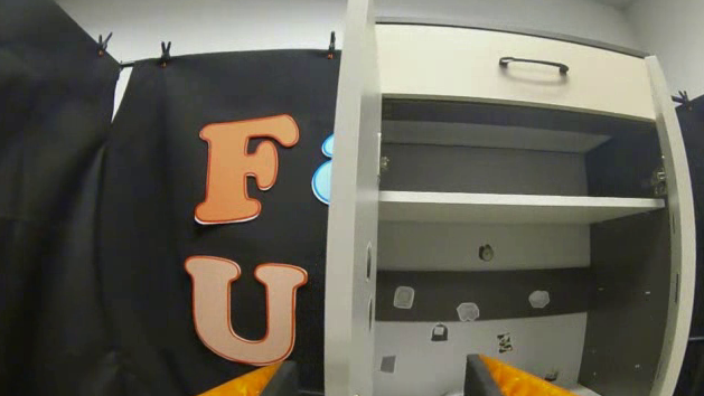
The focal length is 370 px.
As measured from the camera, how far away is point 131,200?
2.789 ft

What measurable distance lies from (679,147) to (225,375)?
1118 mm

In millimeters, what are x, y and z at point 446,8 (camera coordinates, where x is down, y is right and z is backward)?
(-1328, 553, -1859)

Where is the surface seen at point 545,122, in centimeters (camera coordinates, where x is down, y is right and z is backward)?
(-14.4, 31.9, -52.0)

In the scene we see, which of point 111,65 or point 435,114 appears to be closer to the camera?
point 435,114

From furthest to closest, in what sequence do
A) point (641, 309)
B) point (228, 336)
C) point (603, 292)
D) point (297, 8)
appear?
point (297, 8), point (228, 336), point (603, 292), point (641, 309)

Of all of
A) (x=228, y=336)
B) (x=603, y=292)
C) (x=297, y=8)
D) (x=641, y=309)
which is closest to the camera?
(x=641, y=309)

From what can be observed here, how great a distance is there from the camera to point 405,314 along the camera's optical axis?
0.680 meters

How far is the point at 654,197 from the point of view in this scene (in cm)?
44.8

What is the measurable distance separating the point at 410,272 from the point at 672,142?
1.852 feet

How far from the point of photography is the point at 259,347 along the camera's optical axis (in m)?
0.772

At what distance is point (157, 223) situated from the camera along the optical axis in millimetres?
848

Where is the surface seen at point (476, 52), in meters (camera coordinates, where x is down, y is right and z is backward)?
(-0.258, 0.188, -0.488)

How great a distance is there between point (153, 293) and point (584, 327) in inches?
41.91

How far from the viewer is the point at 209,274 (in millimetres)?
803

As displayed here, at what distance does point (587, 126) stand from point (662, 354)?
0.474m

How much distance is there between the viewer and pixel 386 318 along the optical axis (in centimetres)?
68.2

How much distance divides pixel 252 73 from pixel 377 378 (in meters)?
0.942

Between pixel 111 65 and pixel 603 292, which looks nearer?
pixel 603 292

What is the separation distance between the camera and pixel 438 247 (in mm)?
698

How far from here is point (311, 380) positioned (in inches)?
29.96

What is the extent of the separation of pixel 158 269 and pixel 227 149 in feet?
1.317

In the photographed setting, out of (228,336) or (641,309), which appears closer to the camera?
(641,309)
